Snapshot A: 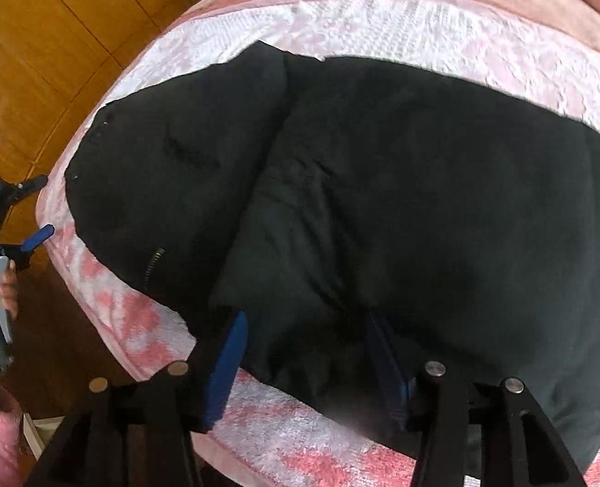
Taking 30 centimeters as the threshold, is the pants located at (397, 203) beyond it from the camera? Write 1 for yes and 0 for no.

0

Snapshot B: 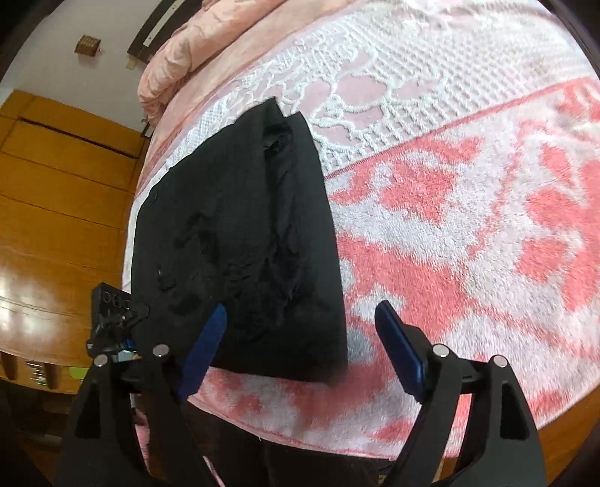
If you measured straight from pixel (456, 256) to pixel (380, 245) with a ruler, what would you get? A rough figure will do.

Estimated: 6 centimeters.

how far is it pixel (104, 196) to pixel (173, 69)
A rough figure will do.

~140 centimeters

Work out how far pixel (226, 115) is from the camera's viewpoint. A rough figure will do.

Close to 42 centimeters.

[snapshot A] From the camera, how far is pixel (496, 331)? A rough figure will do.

Its depth is about 11 centimeters.

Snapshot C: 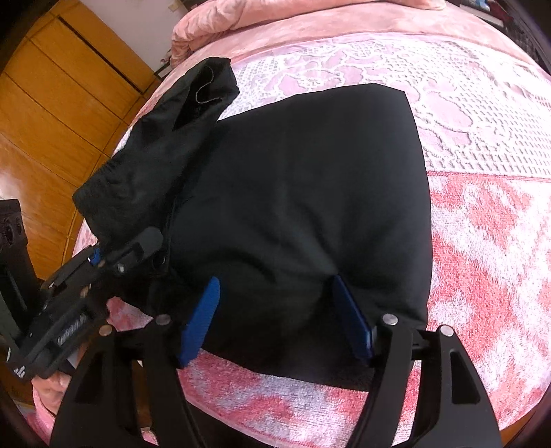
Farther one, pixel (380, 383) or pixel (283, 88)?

The farther one is pixel (283, 88).

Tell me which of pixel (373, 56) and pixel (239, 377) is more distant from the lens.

It would be pixel (373, 56).

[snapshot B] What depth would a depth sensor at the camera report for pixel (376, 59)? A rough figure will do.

22 centimeters or so.

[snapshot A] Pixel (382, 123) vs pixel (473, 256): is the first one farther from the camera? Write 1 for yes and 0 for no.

1

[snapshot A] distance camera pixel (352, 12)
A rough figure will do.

Maybe 33 centimeters.

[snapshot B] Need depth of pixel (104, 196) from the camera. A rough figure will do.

I'd estimate 148 centimeters.

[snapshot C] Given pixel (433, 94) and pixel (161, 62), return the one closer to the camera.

Pixel (433, 94) sits closer.

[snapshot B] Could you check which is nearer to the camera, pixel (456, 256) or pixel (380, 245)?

The closer one is pixel (456, 256).

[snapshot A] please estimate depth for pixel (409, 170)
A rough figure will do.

The camera is 15 centimeters from pixel (409, 170).

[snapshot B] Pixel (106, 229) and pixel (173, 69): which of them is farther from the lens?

Pixel (106, 229) is further.

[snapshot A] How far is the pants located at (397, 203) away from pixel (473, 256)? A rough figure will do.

roughly 5 centimeters

